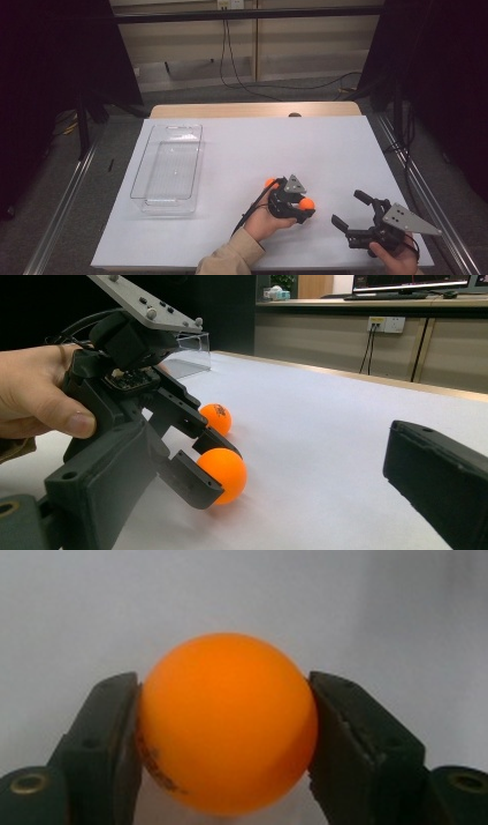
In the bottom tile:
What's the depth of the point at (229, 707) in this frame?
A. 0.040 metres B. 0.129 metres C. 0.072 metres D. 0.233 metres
C
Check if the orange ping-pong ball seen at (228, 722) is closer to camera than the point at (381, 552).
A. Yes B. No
A
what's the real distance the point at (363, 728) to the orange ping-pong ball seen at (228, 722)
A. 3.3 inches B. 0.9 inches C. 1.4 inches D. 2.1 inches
B
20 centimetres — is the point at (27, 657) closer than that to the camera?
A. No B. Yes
B
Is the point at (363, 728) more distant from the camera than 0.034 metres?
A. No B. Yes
B
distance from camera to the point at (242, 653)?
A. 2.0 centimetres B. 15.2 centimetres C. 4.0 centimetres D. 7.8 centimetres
D
